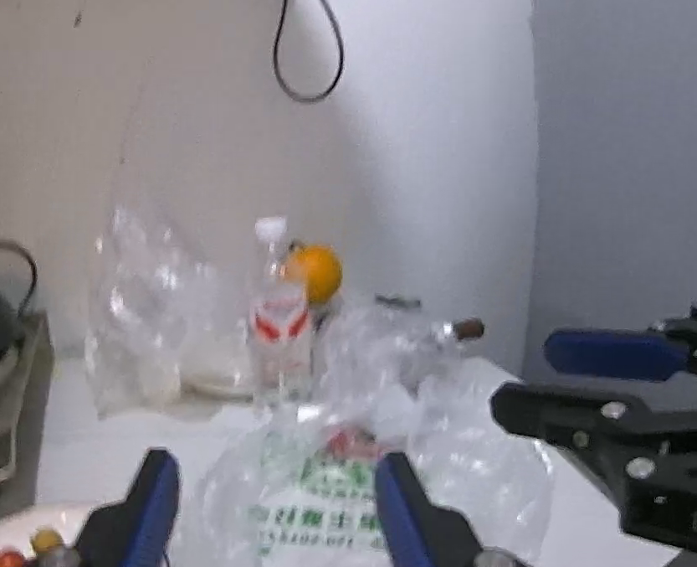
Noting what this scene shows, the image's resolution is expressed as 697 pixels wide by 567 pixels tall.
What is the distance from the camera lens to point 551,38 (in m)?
0.704

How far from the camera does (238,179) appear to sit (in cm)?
80.6

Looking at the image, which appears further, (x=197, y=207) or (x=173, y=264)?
(x=197, y=207)

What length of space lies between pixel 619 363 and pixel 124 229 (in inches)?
18.42

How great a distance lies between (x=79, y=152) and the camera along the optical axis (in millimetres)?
689

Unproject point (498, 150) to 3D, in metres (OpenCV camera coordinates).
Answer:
(0.313, -0.276, 1.007)

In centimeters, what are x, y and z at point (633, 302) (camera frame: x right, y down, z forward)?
(41.2, 1.7, 65.6)

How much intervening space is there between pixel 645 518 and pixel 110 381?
0.579 m

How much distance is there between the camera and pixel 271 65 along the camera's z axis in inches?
30.89

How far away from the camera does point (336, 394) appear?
494 millimetres

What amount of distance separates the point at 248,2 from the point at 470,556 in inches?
33.66

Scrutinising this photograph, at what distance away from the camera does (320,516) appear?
0.410 meters

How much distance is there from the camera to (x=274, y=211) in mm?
845

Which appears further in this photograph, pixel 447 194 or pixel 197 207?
pixel 447 194

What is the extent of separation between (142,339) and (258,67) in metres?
0.498

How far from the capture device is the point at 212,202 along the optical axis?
797 mm

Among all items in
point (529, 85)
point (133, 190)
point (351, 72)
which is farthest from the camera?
point (529, 85)

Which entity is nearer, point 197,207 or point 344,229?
point 197,207

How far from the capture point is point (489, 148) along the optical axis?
0.997m

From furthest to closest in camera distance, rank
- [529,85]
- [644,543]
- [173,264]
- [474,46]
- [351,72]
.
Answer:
[529,85]
[474,46]
[351,72]
[173,264]
[644,543]

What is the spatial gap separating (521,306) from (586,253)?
0.414 meters

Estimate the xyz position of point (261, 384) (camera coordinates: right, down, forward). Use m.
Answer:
(-0.092, 0.108, 0.534)

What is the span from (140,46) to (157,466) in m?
0.770
